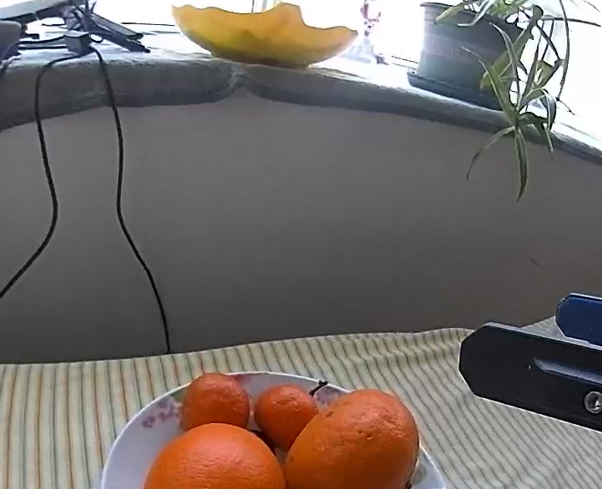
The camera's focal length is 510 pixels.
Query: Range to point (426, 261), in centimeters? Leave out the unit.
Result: 59.4
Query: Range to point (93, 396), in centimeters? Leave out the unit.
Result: 30.0
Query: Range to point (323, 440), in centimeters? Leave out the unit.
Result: 21.5
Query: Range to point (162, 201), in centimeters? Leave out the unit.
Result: 45.1
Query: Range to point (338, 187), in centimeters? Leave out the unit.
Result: 51.1
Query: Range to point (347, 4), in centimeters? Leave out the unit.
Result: 119.7
